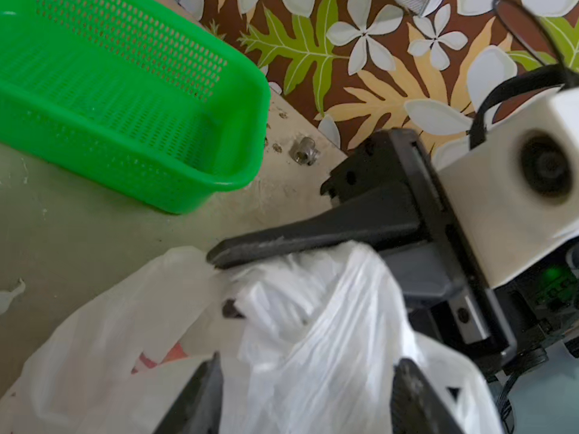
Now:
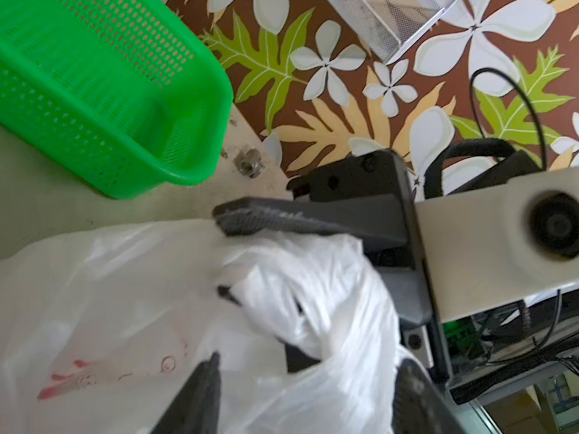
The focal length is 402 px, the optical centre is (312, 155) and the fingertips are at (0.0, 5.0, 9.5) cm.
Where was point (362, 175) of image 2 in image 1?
[369, 164]
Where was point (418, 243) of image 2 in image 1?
[441, 214]
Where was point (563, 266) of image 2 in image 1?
[558, 210]
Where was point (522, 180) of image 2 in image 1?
[502, 128]
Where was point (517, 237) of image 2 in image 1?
[512, 189]
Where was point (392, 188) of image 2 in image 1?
[395, 172]
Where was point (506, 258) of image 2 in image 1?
[510, 212]
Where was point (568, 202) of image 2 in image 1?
[548, 139]
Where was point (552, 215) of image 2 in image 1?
[540, 156]
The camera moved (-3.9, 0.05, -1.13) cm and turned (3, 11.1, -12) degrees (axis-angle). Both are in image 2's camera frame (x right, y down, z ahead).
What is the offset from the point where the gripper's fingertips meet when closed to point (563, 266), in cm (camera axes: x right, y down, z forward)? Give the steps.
Same point in image 1: (558, 210)
Lens distortion: small
Without the rotation = (558, 210) rotated by (-3, -11.1, 12) degrees = (447, 264)
Shift in x = 447 - 563 = -116 px
Pixels from centre = 447 - 312 = 135 px
Depth = (focal length × move right - pixels from centre × move ahead) / shift = (402 × (-3.9) - 135 × (-1.13)) / (-116) = (-1567.8 - (-152.55)) / (-116) = -1415.25 / (-116) = 12.2 cm
Right of the camera ≈ 7.6 cm
Down from the camera ≈ 3.2 cm
From the fingertips = (right, down, depth) - fingertips = (7.6, 3.2, 12.2) - (0.0, 5.0, 9.5) = (7.6, -1.8, 2.7) cm
Between the fingers? no
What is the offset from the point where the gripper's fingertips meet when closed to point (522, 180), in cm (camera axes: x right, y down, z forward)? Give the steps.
Same point in image 1: (502, 128)
Lens distortion: small
Without the rotation = (502, 128) rotated by (-3, -11.1, 12) degrees = (413, 180)
Shift in x = 413 - 522 = -109 px
Pixels from centre = 413 - 312 = 101 px
Depth = (focal length × move right - pixels from centre × move ahead) / shift = (402 × (-3.9) - 101 × (-1.13)) / (-109) = (-1567.8 - (-114.13)) / (-109) = -1453.67 / (-109) = 13.3 cm
Right of the camera = (x - centre x) × depth / focal length = (522 - 312) × 13.3 / 402 = 6.9 cm
Down from the camera = (y - centre y) × depth / focal length = (180 - 155) × 13.3 / 402 = 0.8 cm
From the fingertips = (right, down, depth) - fingertips = (6.9, 0.8, 13.3) - (0.0, 5.0, 9.5) = (6.9, -4.2, 3.8) cm
Between the fingers? no
